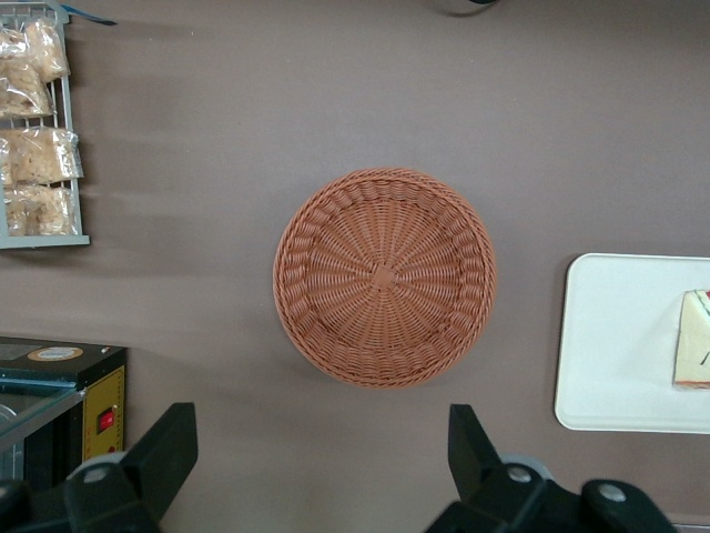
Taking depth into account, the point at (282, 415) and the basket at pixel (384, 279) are 257 millimetres apart.
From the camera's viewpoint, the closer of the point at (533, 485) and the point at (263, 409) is the point at (533, 485).
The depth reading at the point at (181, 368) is 635 millimetres.
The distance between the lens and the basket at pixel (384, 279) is 608 millimetres.
